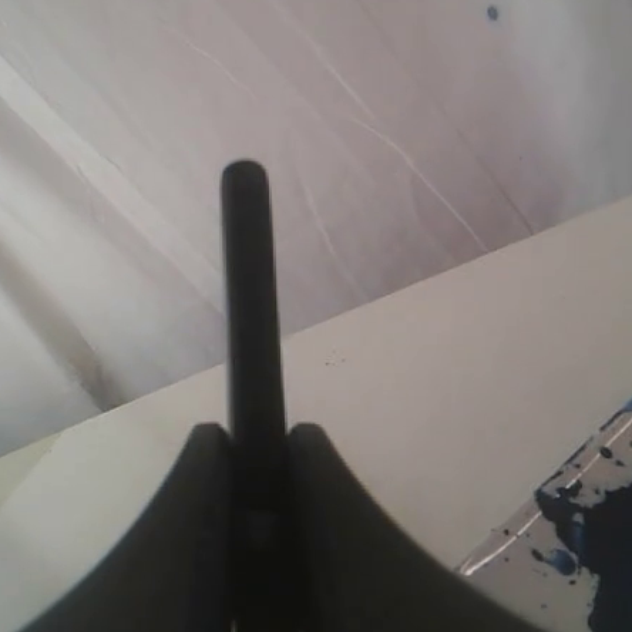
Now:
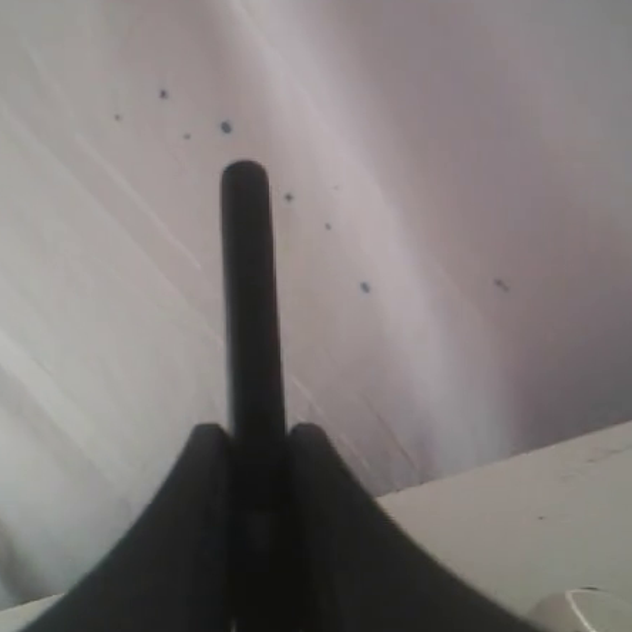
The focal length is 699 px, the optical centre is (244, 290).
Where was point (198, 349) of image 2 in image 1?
[288, 123]
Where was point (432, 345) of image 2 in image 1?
[573, 74]
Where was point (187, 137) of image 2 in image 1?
out of view
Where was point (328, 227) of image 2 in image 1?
out of view
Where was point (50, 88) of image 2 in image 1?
out of view
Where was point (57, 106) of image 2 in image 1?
out of view
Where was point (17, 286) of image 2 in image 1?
[82, 75]
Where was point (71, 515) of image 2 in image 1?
[157, 327]
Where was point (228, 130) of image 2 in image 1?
out of view
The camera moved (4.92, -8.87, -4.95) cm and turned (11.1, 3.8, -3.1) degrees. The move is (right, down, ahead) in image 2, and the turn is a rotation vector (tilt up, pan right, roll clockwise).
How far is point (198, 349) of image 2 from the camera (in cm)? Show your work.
Same point in image 1: (288, 123)
Lens distortion: small
Without the rotation = (288, 123) rotated by (-11.1, -3.8, 3.1) degrees = (246, 263)
Disparity in y = 263 - 349 = -86 px
Pixels from centre = 263 - 290 = -27 px
Depth = (focal length * move down - pixels from centre * move ahead) / disparity = (699 * (-8.87) - (-27) * (-4.95)) / (-86) = (-6200.13 - 133.65) / (-86) = -6333.78 / (-86) = 73.6 cm
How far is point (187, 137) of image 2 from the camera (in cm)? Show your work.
Same point in image 1: out of view, so can't triangulate
Estimated depth ≈ 61.6 cm
